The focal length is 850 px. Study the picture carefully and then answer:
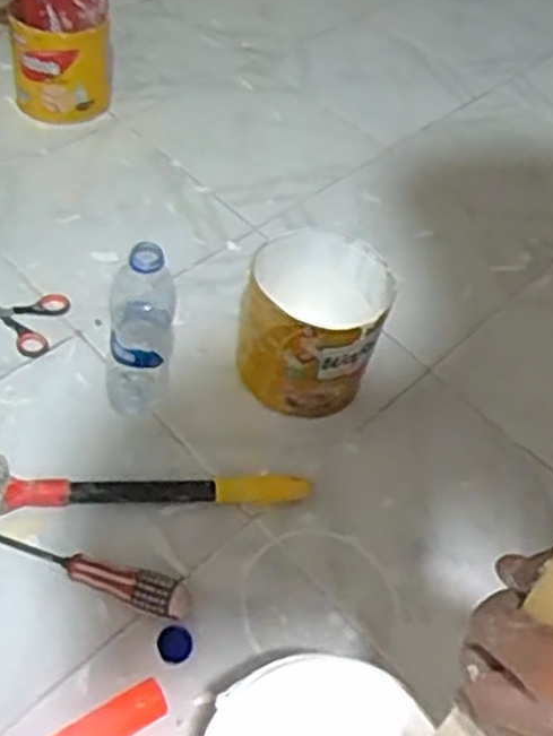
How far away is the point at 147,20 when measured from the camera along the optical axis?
149.2cm

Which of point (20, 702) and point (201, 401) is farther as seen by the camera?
point (201, 401)

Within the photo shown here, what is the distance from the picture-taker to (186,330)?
103.9 centimetres

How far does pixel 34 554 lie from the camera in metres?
0.843

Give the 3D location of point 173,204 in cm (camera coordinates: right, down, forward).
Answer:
(-14.5, -23.1, 117.2)

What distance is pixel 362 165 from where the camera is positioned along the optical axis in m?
1.319

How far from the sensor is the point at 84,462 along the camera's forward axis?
3.001ft

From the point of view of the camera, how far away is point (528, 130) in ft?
4.815

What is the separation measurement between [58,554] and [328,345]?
33.5 centimetres

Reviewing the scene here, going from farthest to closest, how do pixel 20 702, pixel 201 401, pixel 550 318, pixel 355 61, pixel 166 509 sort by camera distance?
pixel 355 61 → pixel 550 318 → pixel 201 401 → pixel 166 509 → pixel 20 702

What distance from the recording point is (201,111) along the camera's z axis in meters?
1.359

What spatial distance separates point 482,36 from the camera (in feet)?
5.431

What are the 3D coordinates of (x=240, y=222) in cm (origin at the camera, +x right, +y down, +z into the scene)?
(-5.1, -20.6, 117.7)

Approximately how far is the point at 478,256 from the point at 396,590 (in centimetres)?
52.4

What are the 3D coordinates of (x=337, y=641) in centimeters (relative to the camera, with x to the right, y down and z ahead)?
(5.4, 24.7, 85.7)

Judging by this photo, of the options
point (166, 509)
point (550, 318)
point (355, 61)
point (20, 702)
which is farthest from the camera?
point (355, 61)

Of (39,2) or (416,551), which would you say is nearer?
(416,551)

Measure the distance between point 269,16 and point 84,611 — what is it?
3.961 ft

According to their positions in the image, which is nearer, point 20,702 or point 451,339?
point 20,702

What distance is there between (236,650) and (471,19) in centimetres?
136.6

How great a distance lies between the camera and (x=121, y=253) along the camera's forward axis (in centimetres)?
109.1

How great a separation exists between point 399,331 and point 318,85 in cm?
61.0

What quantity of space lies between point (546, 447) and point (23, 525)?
0.610m
